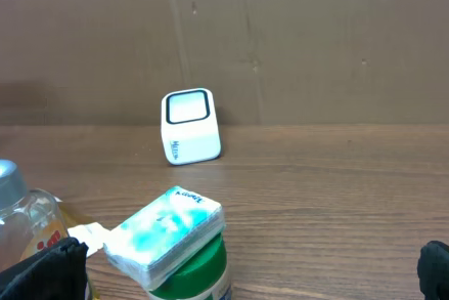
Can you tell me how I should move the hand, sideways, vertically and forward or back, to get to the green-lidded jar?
Left 4.9 centimetres, down 13.1 centimetres and forward 9.2 centimetres
